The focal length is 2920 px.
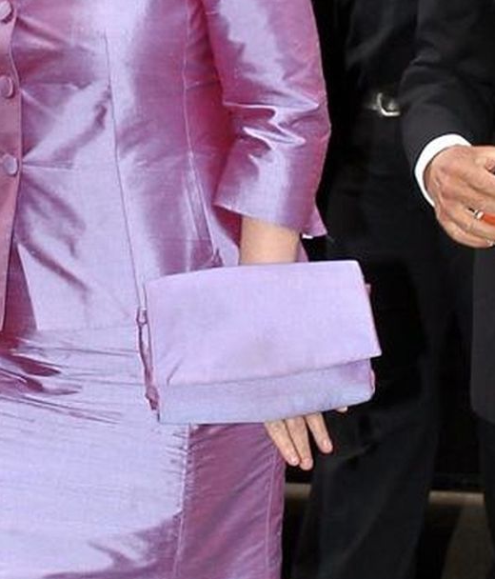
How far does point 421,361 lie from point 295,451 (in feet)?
5.34

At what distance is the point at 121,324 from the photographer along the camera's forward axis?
357 cm

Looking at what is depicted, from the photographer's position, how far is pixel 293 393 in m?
3.50

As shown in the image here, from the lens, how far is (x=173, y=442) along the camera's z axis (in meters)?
3.56

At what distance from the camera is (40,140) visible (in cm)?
355

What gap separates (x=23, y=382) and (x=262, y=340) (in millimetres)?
316

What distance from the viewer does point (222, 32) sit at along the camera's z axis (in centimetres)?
351

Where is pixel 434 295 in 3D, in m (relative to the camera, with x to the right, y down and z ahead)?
(0.33, 0.01, 5.12)

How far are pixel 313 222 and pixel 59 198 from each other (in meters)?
0.32

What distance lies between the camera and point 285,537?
21.8 ft

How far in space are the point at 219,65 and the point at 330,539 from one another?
183cm

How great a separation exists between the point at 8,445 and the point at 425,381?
172cm

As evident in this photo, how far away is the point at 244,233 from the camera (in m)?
3.57

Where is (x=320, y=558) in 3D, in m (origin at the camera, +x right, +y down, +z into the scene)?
(0.13, 0.48, 5.22)

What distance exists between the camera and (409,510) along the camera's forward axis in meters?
5.19

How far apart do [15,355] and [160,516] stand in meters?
0.27

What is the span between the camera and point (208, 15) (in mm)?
3518

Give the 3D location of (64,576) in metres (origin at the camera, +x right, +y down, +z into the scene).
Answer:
(-0.22, 0.34, 3.52)
